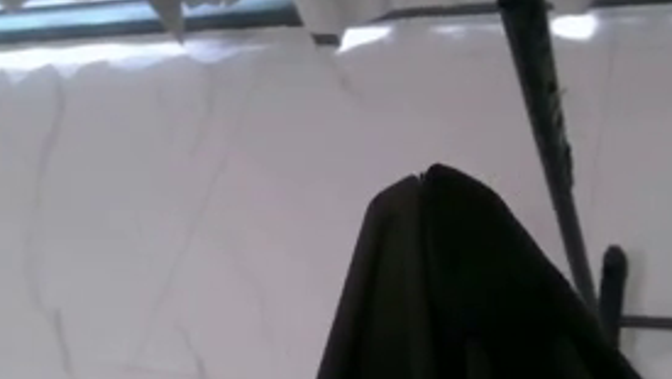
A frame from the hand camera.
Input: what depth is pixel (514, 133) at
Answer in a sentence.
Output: From the lens, pixel (514, 133) is about 1.578m away.
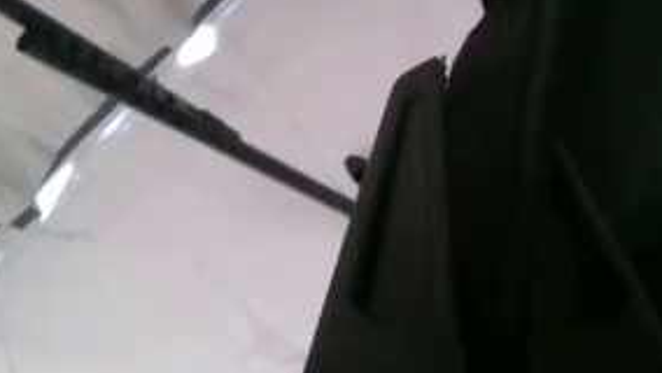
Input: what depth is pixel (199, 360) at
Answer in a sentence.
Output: From the lens, pixel (199, 360) is about 1.464m away.
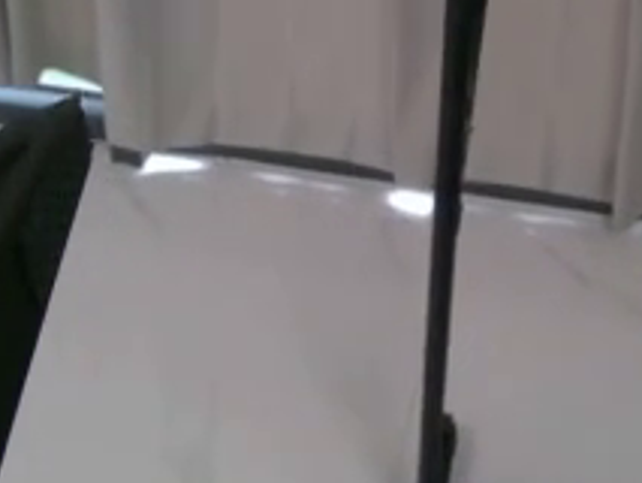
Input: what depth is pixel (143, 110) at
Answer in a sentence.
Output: From the lens, pixel (143, 110) is about 1.915m away.
